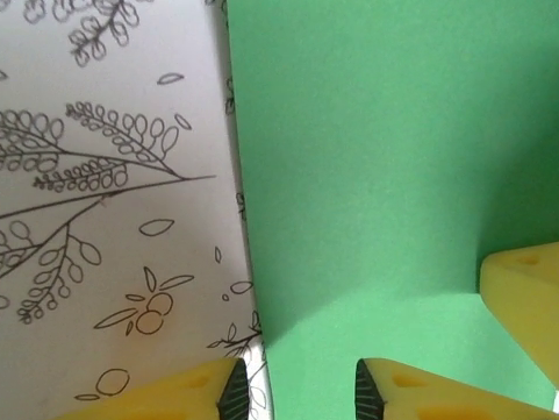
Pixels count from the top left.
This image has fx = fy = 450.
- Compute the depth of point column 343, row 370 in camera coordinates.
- 0.117 meters
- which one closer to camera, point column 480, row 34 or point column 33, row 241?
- point column 33, row 241
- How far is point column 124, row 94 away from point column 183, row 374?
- 0.051 meters
